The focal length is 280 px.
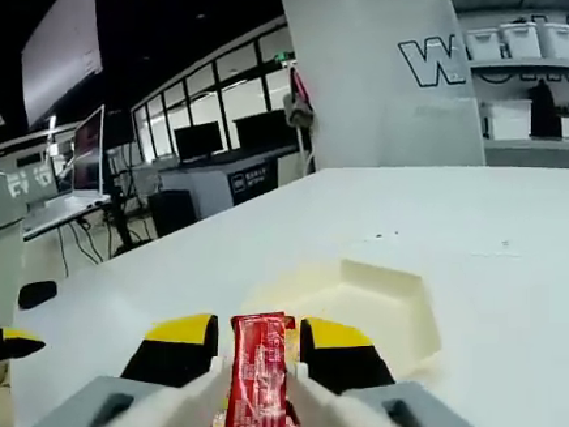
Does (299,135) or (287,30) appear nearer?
(299,135)

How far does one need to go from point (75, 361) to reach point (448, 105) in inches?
51.77

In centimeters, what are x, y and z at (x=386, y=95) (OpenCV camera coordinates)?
(98.5, -107.1, 228.8)

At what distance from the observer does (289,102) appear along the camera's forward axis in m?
2.57

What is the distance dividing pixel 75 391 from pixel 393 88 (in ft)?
9.05

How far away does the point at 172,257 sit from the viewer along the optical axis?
20.74 inches

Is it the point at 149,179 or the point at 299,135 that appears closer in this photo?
the point at 299,135

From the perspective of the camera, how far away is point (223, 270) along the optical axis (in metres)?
0.45

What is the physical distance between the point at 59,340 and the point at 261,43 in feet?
13.30

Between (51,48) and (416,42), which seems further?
(416,42)

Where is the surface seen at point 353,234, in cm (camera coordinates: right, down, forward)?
(12.9, 4.0, 50.8)

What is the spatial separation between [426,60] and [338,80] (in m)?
0.89

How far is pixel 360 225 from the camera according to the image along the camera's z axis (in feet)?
1.78

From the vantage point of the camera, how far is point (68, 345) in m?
0.26

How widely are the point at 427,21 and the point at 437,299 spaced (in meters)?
2.63

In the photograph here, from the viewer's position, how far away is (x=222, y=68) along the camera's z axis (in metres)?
3.89

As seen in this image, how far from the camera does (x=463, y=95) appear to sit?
1891 mm

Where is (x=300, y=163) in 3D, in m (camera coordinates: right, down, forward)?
(0.170, -0.501, 2.769)

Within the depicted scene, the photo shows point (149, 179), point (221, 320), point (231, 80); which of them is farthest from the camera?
point (149, 179)

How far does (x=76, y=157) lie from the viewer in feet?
2.41

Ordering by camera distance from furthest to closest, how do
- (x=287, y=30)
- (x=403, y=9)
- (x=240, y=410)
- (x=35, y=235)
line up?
(x=287, y=30) > (x=403, y=9) > (x=35, y=235) > (x=240, y=410)

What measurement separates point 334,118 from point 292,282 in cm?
249.5

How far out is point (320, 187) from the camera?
897 millimetres
